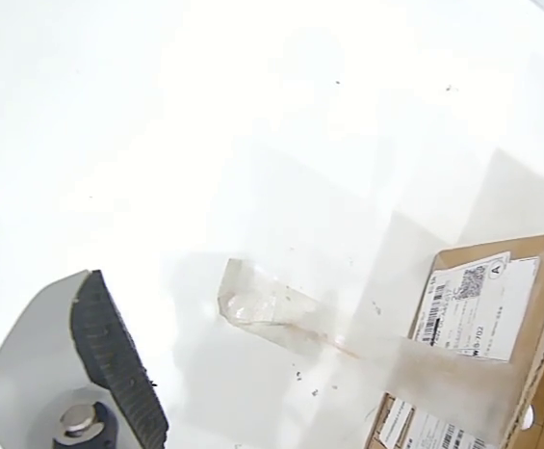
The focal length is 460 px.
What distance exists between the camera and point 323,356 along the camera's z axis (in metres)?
0.39

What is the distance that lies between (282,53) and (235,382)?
10.93 inches

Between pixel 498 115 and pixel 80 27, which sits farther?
pixel 498 115

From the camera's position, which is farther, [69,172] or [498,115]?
[498,115]

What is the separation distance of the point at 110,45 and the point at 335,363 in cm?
31.0

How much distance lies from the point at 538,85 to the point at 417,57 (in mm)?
141

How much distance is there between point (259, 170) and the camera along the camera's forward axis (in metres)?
0.40

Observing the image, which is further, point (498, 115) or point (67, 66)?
point (498, 115)

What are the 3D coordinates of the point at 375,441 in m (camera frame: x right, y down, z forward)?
(0.088, 0.186, 0.368)

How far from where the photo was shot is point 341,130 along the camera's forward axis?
41.7cm

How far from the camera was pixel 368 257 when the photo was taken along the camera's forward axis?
1.333 ft

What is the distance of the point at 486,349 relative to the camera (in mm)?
274

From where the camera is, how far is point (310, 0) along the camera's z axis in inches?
16.78

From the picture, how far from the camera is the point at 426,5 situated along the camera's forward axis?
1.477 feet

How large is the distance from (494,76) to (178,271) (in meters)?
0.36

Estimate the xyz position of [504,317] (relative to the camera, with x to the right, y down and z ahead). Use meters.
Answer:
(0.146, 0.057, 0.270)

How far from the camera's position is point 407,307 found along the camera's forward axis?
0.41 m

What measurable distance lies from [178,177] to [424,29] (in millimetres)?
269

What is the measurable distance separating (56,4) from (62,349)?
1.186 feet

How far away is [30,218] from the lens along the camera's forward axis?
1.168 feet

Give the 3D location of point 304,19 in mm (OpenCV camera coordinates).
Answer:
(29, -174, 423)
